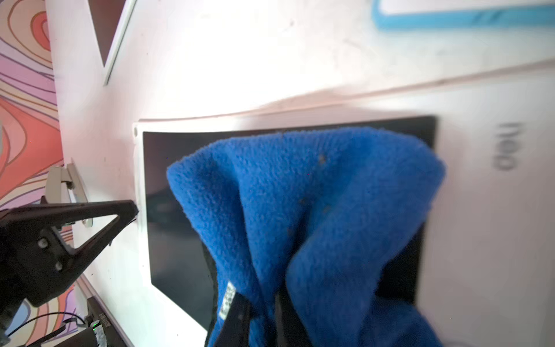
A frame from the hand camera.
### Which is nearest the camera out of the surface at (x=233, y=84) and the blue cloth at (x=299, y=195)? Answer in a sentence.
The blue cloth at (x=299, y=195) is closer.

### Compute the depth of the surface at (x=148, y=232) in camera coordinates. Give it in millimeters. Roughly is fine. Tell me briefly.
198 millimetres, roughly.

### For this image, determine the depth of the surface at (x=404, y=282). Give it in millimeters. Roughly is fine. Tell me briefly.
Depth: 71 millimetres.

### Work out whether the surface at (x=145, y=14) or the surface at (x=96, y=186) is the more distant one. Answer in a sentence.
My answer is the surface at (x=96, y=186).

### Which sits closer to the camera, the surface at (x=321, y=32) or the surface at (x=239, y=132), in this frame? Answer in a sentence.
The surface at (x=321, y=32) is nearer.

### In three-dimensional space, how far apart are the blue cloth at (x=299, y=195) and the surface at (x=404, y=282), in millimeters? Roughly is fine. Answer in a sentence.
That's roughly 48 millimetres.

